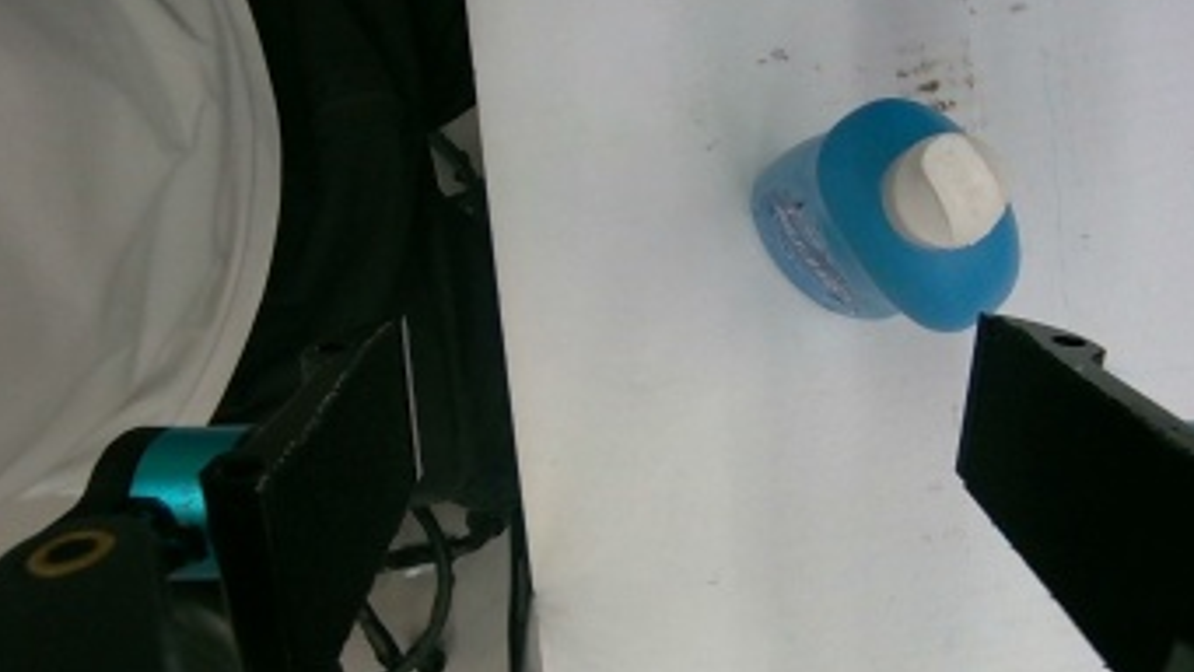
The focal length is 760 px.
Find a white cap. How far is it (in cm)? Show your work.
Pixel: (940, 183)
Edges: (917, 144), (967, 244)
Size in pixels = √((967 − 917)² + (244 − 144)²) = 112 px
Actual size ≈ 3.2 cm
Distance from the camera = focal length × actual size / size in pixels = 760 × 3.2 / 112 = 21.7 cm
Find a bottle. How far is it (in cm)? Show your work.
Pixel: (884, 222)
Edges: (833, 128), (955, 328)
Size in pixels = √((955 − 833)² + (328 − 128)²) = 234 px
Actual size ≈ 7.9 cm
Distance from the camera = focal length × actual size / size in pixels = 760 × 7.9 / 234 = 25.7 cm
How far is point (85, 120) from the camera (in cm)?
31.0
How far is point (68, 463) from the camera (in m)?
0.371
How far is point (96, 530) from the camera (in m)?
0.062
